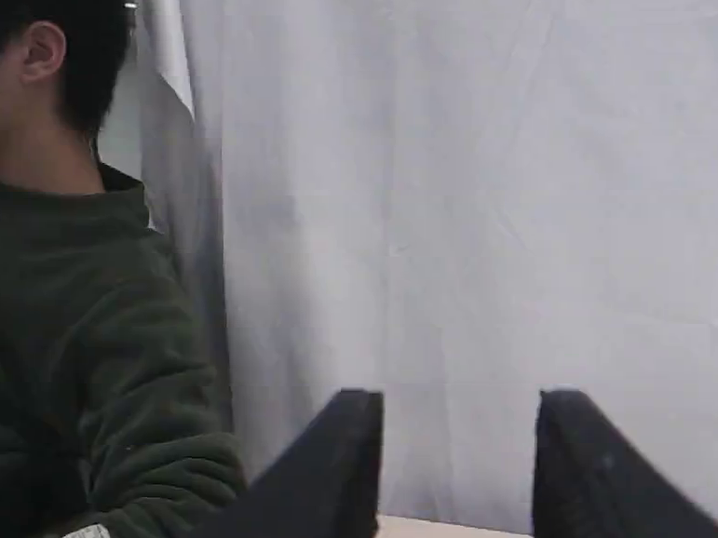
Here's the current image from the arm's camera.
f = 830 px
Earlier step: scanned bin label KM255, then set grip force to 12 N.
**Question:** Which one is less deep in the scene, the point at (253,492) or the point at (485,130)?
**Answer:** The point at (253,492).

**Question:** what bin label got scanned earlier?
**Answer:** KM255

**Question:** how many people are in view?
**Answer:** just one

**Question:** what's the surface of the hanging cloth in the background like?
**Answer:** It's plain with soft creases and vertical folds.

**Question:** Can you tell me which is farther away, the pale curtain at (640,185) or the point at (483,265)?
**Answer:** The point at (483,265).

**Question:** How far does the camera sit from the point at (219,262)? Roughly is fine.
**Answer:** 0.98m.

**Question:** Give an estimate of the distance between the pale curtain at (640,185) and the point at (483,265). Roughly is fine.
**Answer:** 0.17m.

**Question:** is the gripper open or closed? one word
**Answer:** Open

